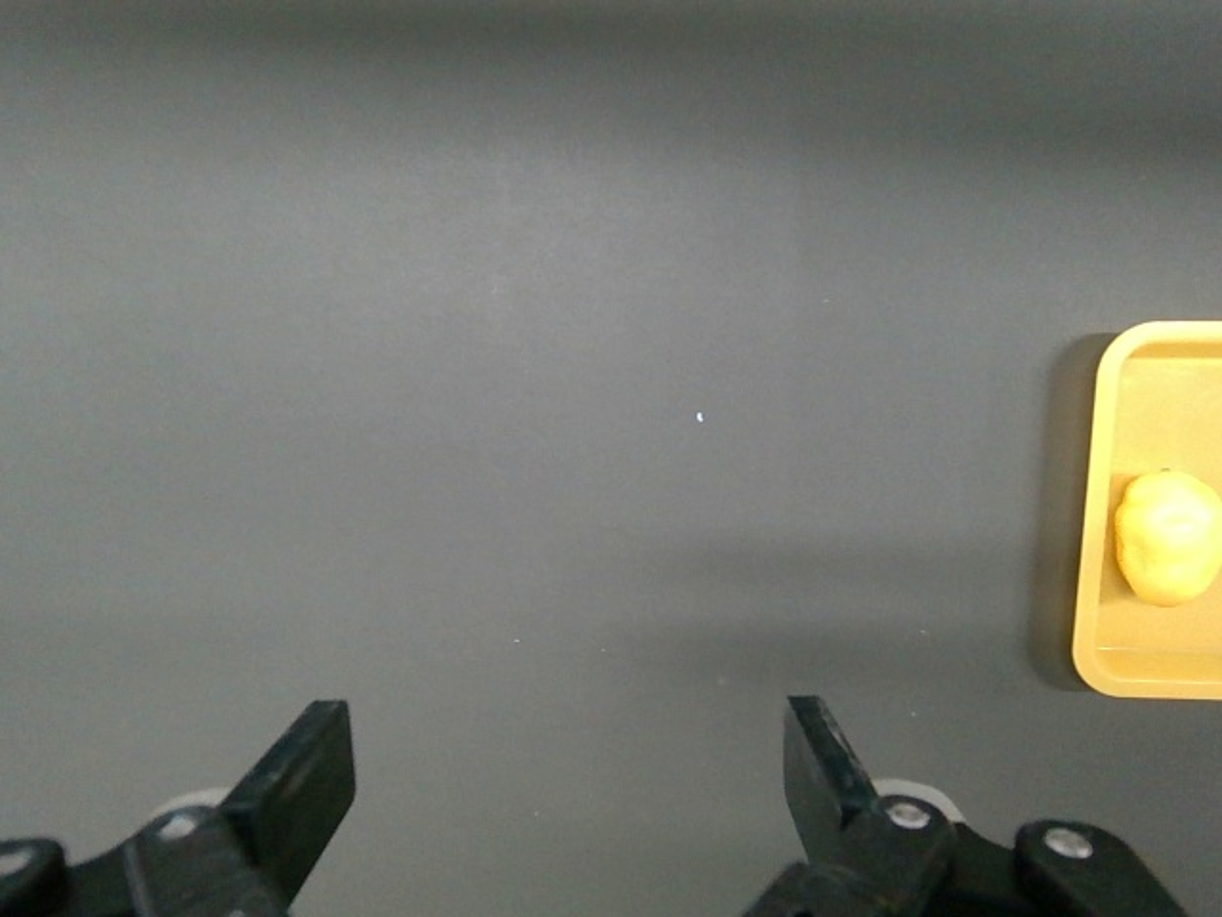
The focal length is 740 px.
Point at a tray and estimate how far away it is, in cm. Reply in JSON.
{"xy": [1104, 631], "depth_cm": 54.0}
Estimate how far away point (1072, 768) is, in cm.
56.0
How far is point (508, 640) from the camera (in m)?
0.571
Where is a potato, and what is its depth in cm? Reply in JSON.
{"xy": [1169, 539], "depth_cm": 48.3}
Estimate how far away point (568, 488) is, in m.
0.554
